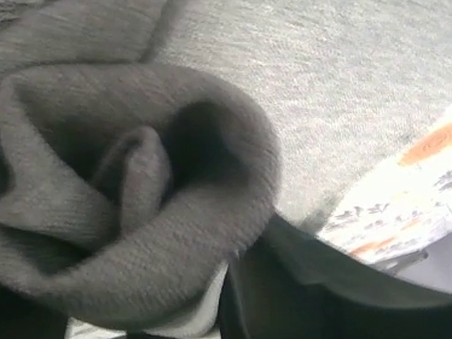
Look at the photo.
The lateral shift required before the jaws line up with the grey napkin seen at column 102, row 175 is 1.1 centimeters left.
